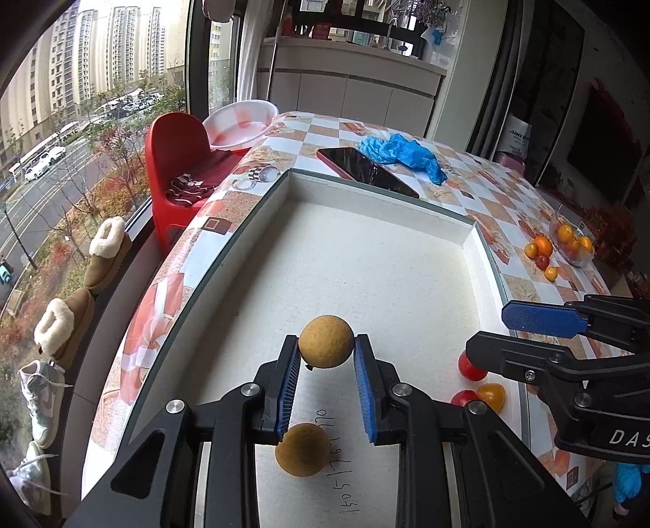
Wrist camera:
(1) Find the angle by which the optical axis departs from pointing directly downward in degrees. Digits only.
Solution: 45
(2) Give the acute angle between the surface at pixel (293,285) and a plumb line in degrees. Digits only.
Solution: 90
